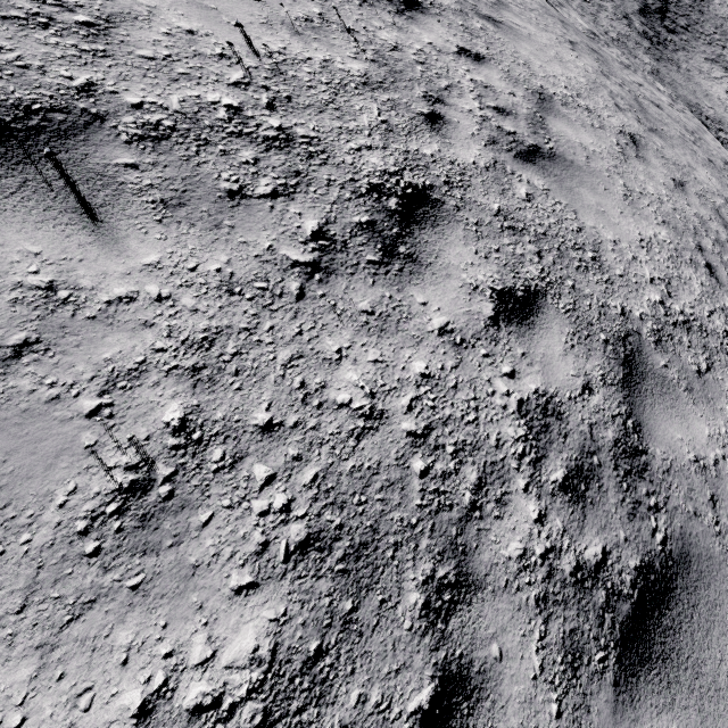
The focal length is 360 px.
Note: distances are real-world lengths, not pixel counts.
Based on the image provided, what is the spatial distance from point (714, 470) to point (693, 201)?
533 cm

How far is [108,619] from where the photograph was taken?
45.2 inches

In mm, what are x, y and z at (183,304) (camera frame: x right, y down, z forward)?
(-828, -274, 1671)

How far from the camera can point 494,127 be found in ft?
12.6

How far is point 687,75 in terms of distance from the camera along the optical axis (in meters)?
49.2

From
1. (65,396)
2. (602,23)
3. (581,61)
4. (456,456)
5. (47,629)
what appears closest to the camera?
(47,629)

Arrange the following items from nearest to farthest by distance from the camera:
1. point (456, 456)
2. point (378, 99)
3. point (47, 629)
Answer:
point (47, 629), point (456, 456), point (378, 99)

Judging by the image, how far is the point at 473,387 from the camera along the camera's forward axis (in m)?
2.13

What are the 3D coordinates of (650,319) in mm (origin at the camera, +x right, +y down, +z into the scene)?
(2642, -415, 3361)

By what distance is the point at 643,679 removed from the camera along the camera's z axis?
179 centimetres

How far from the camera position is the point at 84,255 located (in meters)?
1.59

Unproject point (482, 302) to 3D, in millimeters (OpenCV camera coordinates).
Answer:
(813, -424, 2490)

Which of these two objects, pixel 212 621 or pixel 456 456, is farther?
pixel 456 456

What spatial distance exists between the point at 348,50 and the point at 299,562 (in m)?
4.13

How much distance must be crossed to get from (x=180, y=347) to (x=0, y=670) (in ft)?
3.65

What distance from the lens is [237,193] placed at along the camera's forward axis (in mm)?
2057

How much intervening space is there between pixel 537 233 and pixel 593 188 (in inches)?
69.9

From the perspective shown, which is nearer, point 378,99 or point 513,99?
point 378,99

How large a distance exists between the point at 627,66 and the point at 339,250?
24640 millimetres

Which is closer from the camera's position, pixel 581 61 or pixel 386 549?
pixel 386 549

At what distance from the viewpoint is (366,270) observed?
2191mm

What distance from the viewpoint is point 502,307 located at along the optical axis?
8.36 ft

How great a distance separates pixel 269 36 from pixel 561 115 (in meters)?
4.12
